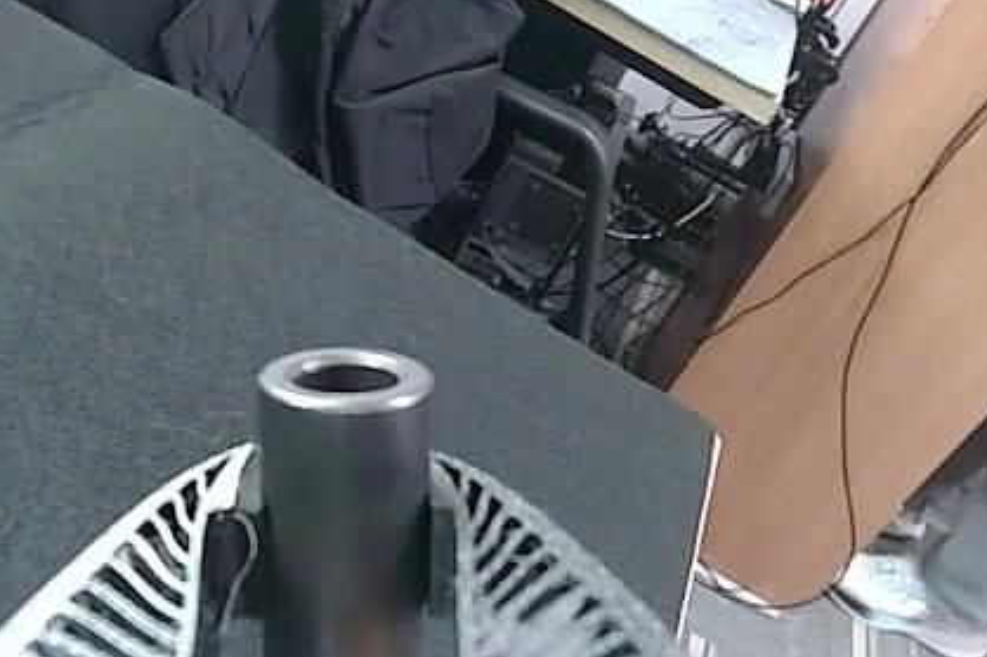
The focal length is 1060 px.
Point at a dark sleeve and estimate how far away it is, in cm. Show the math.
Pixel: (341, 521)
Endpoints: (263, 525), (430, 525)
Apparent span = 430 − 263 = 167 px
Actual span ≈ 1.9 cm
Distance from the camera = focal length × actual span ÷ apparent span = 1060 × 1.9 ÷ 167 = 12.1 cm
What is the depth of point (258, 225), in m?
0.43
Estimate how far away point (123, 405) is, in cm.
32.5
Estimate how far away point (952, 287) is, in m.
1.15
